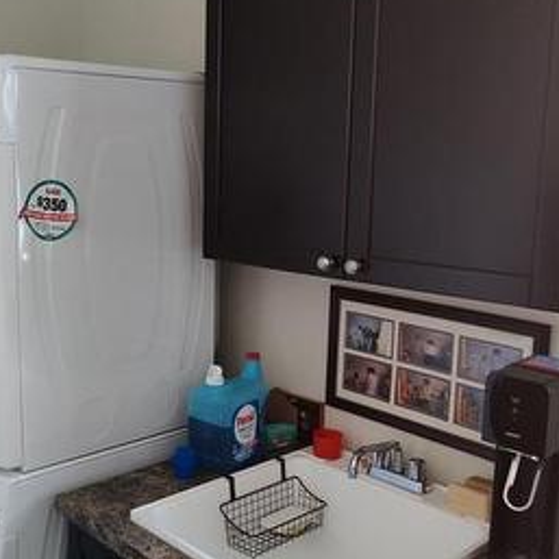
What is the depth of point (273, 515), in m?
1.670
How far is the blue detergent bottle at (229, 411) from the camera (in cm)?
180.3
